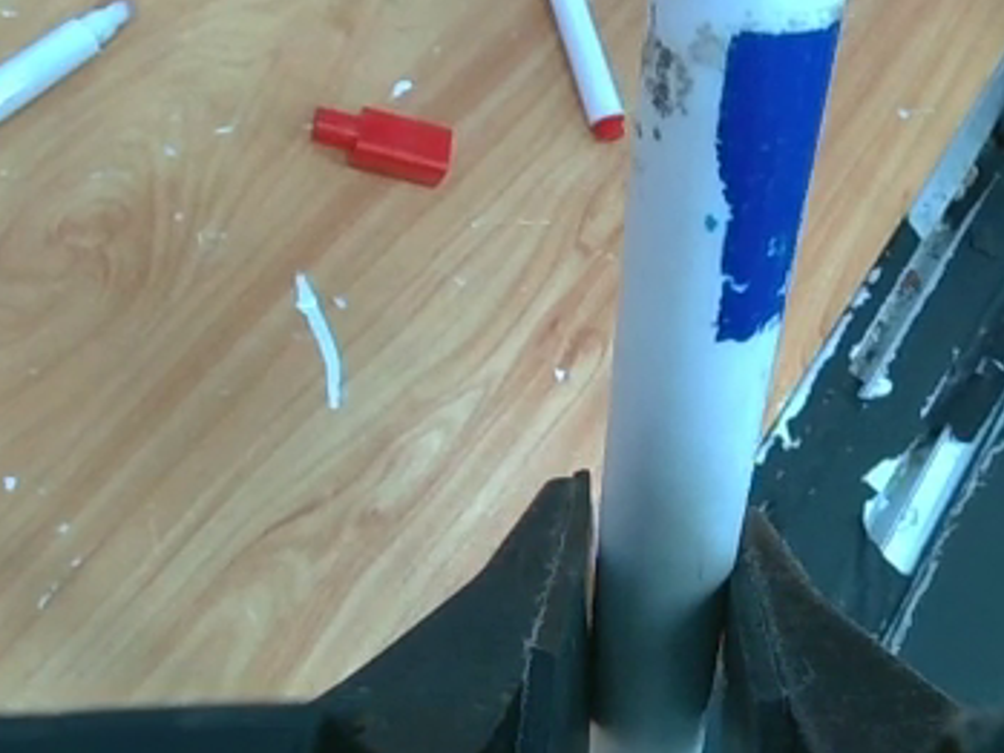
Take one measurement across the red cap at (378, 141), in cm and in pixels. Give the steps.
Actual size ≈ 3.3 cm
Edges: (315, 125), (449, 159)
Size in the image = √((449 − 315)² + (159 − 125)²) = 138 px
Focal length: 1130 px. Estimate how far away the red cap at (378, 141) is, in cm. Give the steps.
Depth = focal length × actual size / size in the image = 1130 × 3.3 / 138 = 27.0 cm
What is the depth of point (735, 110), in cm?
8.4
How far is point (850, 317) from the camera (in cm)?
34.3
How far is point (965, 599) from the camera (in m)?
0.339
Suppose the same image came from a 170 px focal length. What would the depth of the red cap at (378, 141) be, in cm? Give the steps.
Depth = focal length × actual size / size in the image = 170 × 3.3 / 138 = 4.1 cm
